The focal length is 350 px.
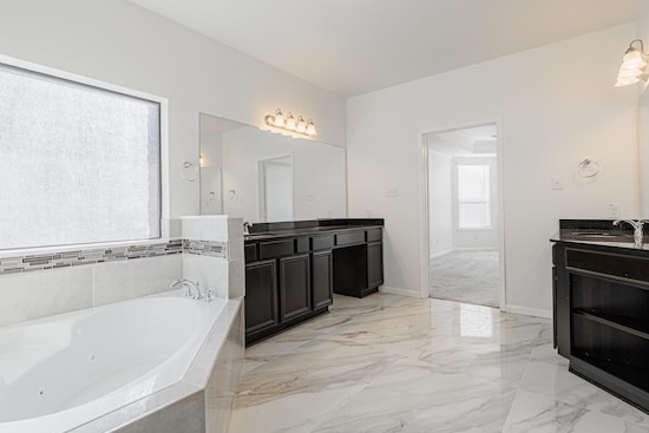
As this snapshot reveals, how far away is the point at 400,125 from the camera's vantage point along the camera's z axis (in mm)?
4266

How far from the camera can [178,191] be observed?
8.77ft

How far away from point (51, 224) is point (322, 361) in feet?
6.55

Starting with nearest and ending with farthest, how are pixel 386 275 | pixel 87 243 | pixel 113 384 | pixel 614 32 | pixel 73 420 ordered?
pixel 73 420 → pixel 113 384 → pixel 87 243 → pixel 614 32 → pixel 386 275

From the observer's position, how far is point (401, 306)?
3.84m

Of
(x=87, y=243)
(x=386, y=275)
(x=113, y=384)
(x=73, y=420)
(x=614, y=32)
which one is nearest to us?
(x=73, y=420)

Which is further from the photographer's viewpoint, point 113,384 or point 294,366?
point 294,366

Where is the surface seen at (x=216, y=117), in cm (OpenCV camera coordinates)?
(-94, -86, 296)

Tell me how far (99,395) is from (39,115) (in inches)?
67.1

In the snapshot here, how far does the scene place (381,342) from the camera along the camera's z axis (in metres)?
2.82

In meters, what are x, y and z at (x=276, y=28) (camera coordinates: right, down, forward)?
(-0.40, -1.54, 2.82)

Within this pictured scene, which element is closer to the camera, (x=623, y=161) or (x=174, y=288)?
(x=174, y=288)

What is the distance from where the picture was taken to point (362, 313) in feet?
11.8

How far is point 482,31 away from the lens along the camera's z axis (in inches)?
119

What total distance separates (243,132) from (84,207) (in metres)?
1.48

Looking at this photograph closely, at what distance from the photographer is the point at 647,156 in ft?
9.03

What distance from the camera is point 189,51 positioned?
2.73 meters

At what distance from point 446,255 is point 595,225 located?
474cm

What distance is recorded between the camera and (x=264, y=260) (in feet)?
9.24

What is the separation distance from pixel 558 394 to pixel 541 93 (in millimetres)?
2640

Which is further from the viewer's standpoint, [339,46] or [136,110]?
[339,46]

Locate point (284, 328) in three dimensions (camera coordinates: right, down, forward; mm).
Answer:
(-357, 985, 3089)

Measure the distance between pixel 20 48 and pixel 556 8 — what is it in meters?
3.62
